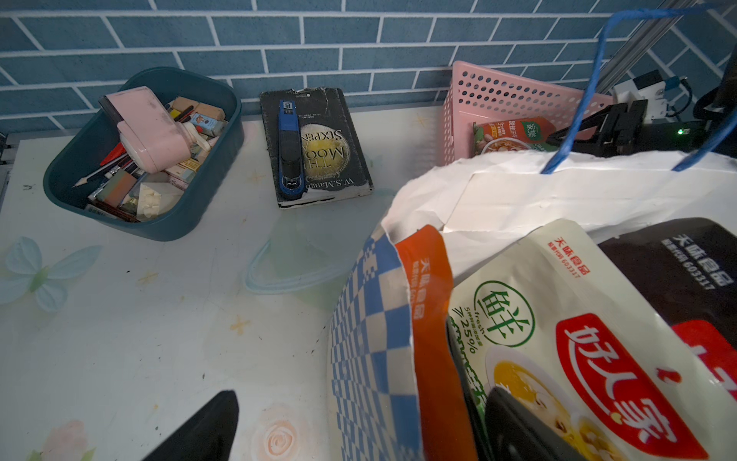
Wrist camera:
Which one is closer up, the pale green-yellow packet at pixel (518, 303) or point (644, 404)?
Point (644, 404) sits closer.
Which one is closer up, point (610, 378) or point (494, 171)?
Point (494, 171) sits closer.
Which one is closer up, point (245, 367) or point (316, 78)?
Point (245, 367) sits closer.
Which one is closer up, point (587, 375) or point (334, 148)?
Point (587, 375) sits closer.
